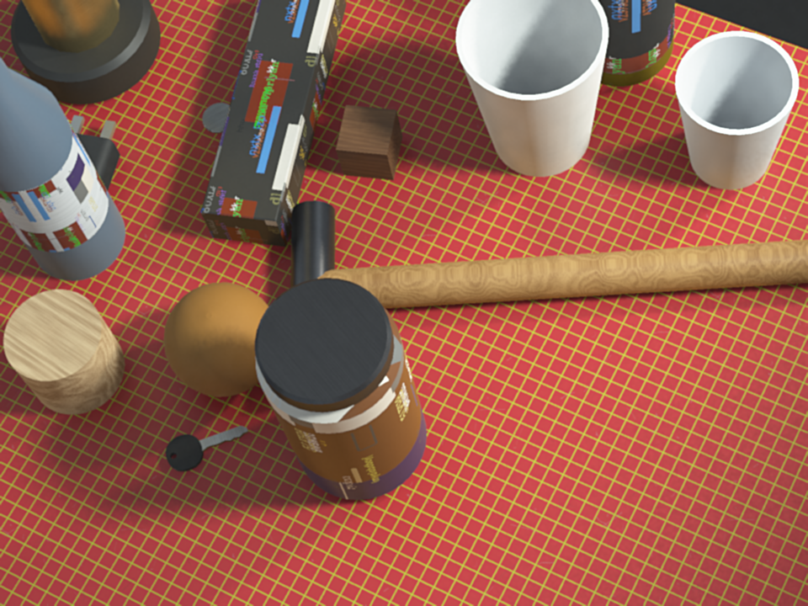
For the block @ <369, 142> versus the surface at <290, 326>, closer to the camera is the surface at <290, 326>.
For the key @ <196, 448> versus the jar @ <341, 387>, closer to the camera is the jar.
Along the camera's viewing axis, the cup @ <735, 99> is 106.7 centimetres out.
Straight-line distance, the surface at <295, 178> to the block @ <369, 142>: 5.2 centimetres.
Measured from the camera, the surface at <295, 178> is 108.9 centimetres away.
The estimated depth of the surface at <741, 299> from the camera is 103.9 centimetres.
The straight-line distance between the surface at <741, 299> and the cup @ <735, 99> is 12.4 centimetres.
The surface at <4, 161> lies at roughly 96.8 centimetres from the camera.
